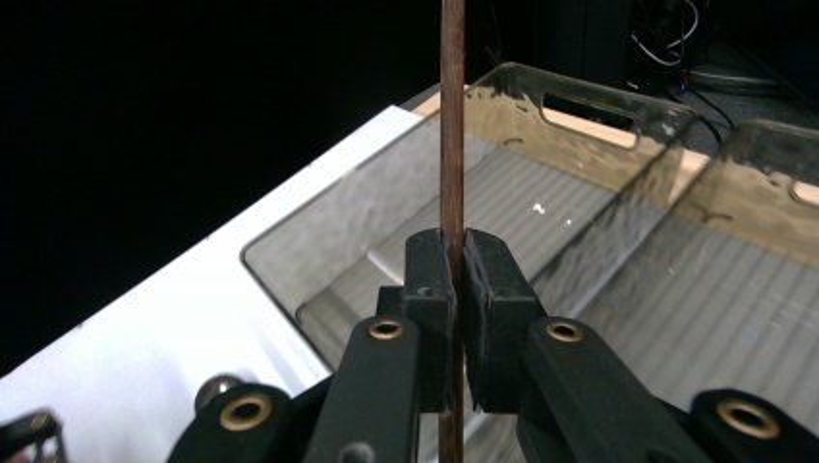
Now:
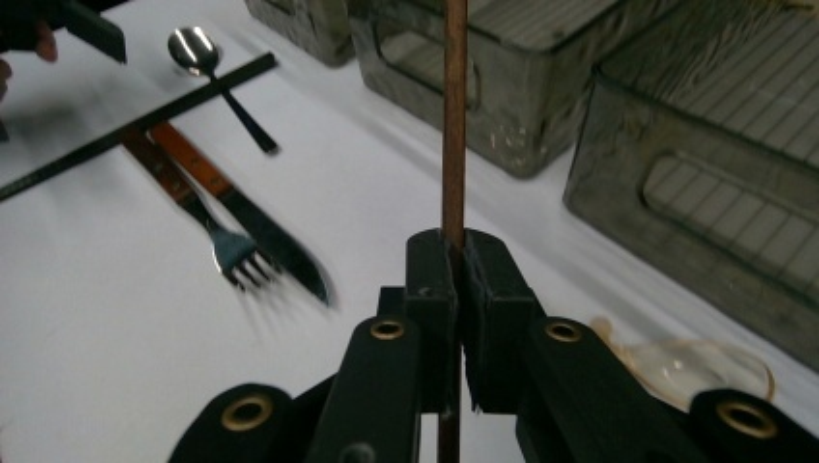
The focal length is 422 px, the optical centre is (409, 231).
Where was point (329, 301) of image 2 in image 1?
out of view
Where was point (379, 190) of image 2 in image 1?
out of view
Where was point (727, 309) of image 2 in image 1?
out of view
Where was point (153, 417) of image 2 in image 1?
out of view
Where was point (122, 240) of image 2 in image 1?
out of view
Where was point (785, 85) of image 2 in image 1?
out of view
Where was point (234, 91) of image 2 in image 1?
out of view
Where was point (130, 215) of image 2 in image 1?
out of view
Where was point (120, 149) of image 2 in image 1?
out of view
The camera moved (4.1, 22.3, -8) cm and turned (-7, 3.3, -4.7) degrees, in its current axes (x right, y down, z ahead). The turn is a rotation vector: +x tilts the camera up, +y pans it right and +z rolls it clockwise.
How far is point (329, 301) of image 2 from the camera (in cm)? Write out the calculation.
In image 1: out of view, so can't triangulate
Depth ≈ 20.1 cm
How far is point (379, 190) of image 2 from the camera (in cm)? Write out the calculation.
In image 1: out of view, so can't triangulate
Depth ≈ 23.9 cm
